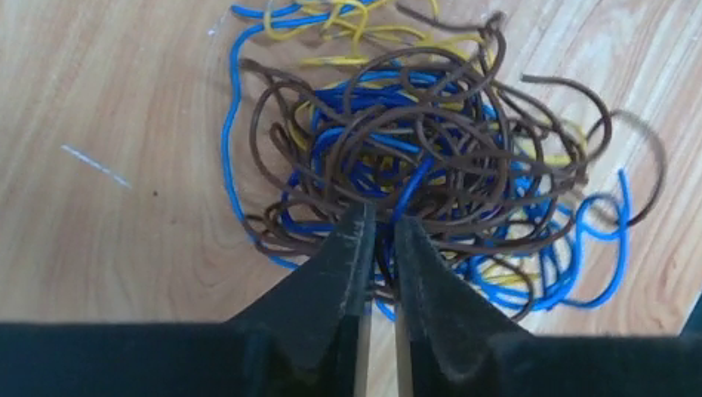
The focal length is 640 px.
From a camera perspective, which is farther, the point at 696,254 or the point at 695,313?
the point at 695,313

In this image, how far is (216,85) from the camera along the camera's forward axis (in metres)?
0.198

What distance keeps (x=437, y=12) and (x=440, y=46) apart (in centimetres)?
1.1

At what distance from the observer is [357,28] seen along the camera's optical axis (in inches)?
7.88

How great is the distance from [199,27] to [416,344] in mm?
147

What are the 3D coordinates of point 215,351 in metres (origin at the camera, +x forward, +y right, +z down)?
(0.035, -0.007, 0.008)

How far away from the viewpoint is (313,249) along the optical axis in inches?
8.25

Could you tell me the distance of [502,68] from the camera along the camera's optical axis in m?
0.209

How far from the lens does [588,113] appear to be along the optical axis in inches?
8.51

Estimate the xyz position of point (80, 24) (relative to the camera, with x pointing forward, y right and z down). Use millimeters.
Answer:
(190, -80, -52)

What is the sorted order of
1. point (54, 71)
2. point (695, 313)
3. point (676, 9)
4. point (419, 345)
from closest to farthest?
1. point (419, 345)
2. point (54, 71)
3. point (676, 9)
4. point (695, 313)

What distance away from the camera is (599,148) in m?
0.219

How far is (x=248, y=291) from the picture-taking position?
0.213 meters

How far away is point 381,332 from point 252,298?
0.148 feet

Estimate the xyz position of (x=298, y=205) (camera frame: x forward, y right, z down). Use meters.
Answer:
(0.207, -0.017, 0.002)

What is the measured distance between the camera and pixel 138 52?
0.193 meters

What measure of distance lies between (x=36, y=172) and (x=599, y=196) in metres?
0.184

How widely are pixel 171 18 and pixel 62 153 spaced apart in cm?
5.2

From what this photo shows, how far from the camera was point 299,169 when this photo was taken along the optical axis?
199mm

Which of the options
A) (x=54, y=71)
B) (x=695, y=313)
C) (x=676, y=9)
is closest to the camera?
(x=54, y=71)

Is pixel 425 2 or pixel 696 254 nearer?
pixel 425 2

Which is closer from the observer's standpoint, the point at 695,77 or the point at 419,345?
the point at 419,345

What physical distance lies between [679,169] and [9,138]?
223mm
